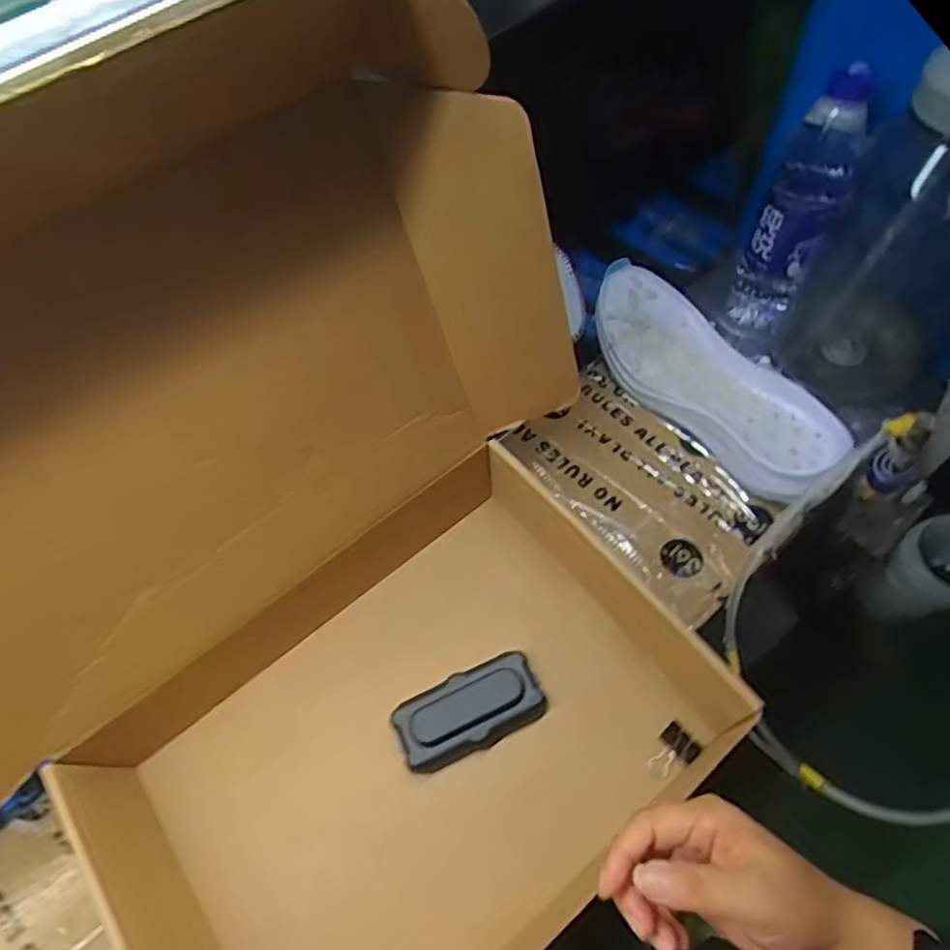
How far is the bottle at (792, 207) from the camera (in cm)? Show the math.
Edges: (870, 68), (731, 342)
Actual size ≈ 26.8 cm
Apparent size = √((870 - 731)² + (342 - 68)²) = 307 px
Focal length ≈ 650 px
Distance from the camera = focal length · actual size / apparent size = 650 · 26.8 / 307 = 56.7 cm
